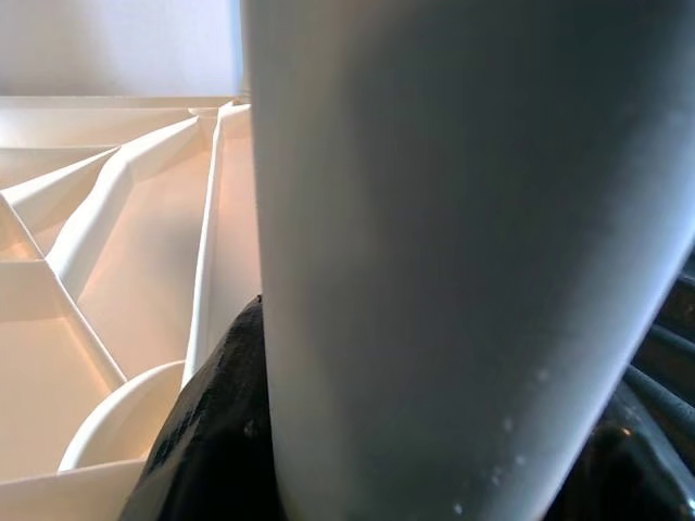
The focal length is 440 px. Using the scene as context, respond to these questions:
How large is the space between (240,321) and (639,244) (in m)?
0.058

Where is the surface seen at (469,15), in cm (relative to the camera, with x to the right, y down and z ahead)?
(1.1, -2.3, 4.1)

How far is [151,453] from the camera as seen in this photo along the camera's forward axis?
6.1 cm

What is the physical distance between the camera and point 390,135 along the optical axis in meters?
0.047

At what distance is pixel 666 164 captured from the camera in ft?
0.152

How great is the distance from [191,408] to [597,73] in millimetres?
63

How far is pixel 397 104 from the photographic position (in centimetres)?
4.6

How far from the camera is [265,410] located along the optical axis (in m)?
0.060

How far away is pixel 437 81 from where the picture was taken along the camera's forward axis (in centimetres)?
4.4

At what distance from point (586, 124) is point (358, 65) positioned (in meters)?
0.024

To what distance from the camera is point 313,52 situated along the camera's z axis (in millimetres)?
48

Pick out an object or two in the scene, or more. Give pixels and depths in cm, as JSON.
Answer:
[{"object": "leg", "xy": [433, 218], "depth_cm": 4.9}]

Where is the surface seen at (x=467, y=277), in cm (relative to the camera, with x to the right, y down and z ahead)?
(1.4, 0.3, 5.1)

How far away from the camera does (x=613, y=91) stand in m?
0.043

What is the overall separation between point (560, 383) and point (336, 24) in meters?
0.051
